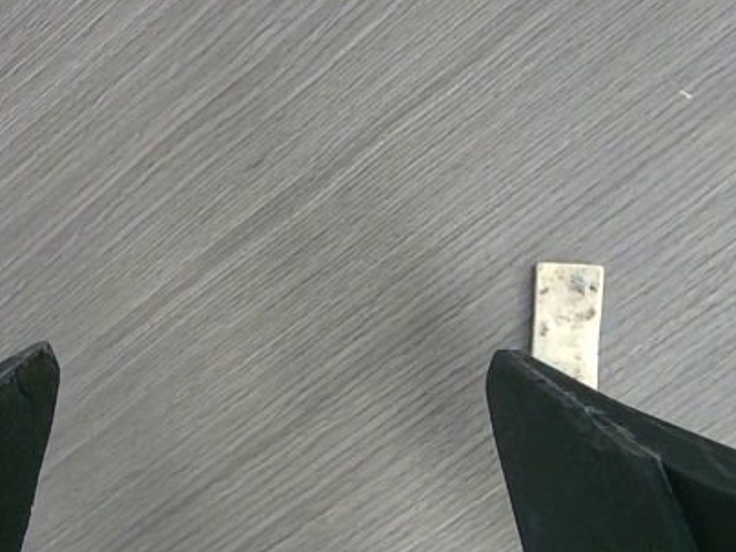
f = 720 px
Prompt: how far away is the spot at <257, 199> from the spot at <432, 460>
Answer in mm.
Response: The actual distance between the spot at <432, 460> and the spot at <257, 199> is close to 111 mm.

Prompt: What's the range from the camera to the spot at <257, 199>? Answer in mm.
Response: The camera sees the spot at <257, 199> at a depth of 261 mm.

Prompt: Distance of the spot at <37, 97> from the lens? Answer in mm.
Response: The camera is separated from the spot at <37, 97> by 277 mm.

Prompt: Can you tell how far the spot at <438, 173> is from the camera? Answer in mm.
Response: The z-distance from the camera to the spot at <438, 173> is 252 mm.

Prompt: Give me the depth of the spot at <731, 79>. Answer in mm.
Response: Along the camera's viewing axis, the spot at <731, 79> is 241 mm out.

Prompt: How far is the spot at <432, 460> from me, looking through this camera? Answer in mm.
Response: Seen from the camera, the spot at <432, 460> lies at a depth of 246 mm.

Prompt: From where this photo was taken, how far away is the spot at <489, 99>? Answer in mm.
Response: From the lens, the spot at <489, 99> is about 252 mm away.

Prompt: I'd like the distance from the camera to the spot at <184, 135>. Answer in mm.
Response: In this image, the depth of the spot at <184, 135> is roughly 267 mm.

